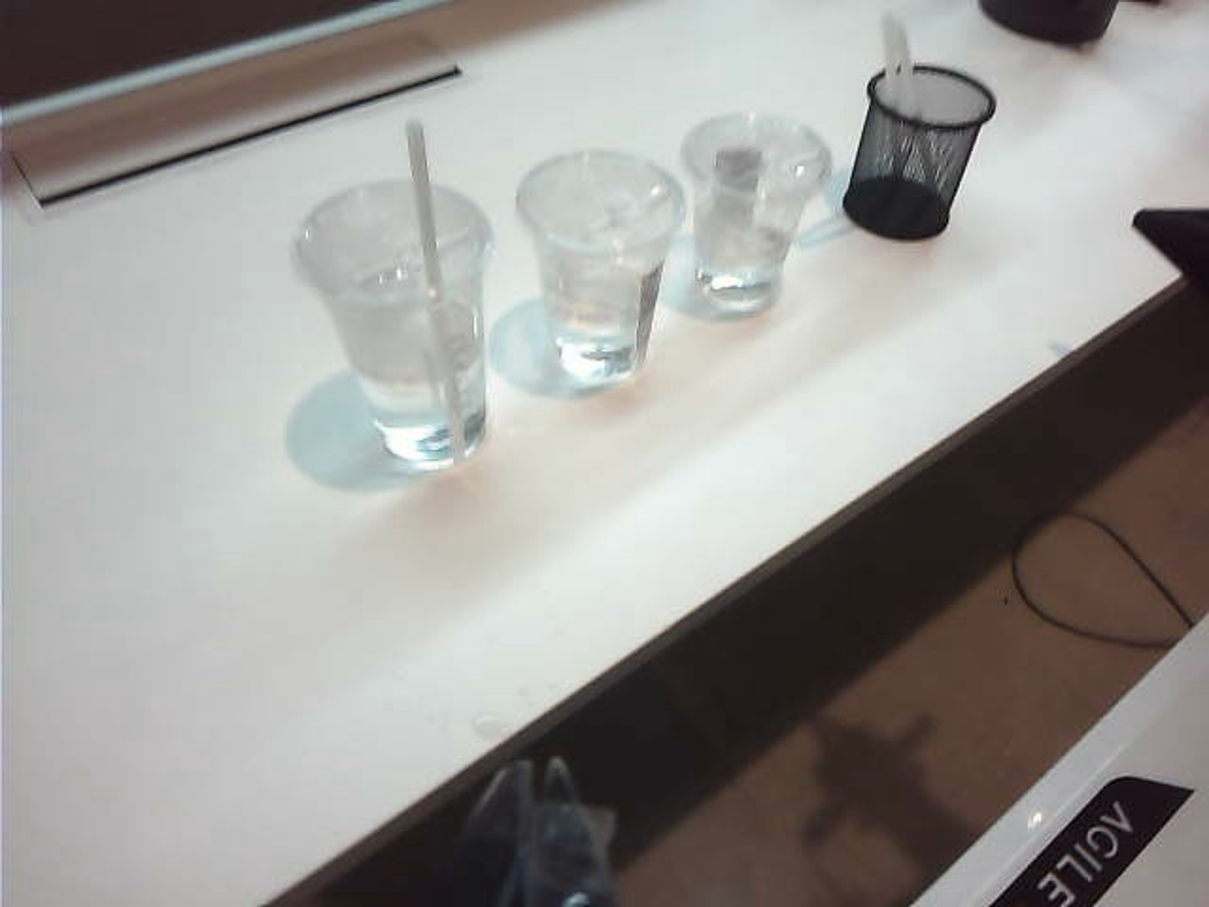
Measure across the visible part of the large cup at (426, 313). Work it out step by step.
Physical size ~ 15.8 cm
Opposite edges: (364, 186), (484, 432)
Size in the image = sqrt((484 - 364)**2 + (432 - 186)**2) = 274 px
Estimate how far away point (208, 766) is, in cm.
40.1
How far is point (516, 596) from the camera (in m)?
0.46
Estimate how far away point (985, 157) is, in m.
0.75
